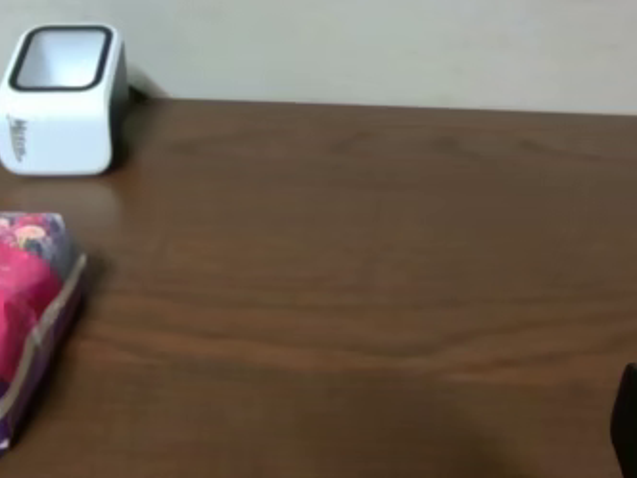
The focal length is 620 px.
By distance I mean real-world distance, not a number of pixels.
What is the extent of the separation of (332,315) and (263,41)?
31.6 cm

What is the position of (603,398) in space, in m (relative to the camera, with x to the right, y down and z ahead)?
(0.137, 0.076, 0.310)

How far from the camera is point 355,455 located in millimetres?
280

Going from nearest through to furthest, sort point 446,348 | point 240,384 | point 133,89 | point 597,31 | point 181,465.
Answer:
point 181,465 → point 240,384 → point 446,348 → point 597,31 → point 133,89

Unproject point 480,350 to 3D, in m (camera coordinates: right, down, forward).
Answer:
(0.085, 0.058, 0.335)

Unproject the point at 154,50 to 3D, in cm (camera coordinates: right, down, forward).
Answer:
(-15.6, -17.9, 57.5)

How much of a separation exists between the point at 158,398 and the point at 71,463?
0.157 ft

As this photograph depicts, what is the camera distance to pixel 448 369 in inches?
12.74

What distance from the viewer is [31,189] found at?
0.458 m

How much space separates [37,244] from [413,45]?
0.388 m

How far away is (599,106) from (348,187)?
0.287 m

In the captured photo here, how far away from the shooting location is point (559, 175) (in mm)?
494

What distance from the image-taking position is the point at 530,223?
0.436 m

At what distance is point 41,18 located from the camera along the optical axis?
1.837 ft

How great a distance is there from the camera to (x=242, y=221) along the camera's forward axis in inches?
16.88

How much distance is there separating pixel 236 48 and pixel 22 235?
323mm

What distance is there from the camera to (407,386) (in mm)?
313

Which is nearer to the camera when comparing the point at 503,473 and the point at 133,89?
the point at 503,473

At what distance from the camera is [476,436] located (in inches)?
11.42

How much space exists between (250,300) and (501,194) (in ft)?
0.705

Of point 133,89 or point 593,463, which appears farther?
point 133,89

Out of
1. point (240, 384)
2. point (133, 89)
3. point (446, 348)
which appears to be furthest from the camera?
point (133, 89)

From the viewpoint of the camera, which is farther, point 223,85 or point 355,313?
point 223,85
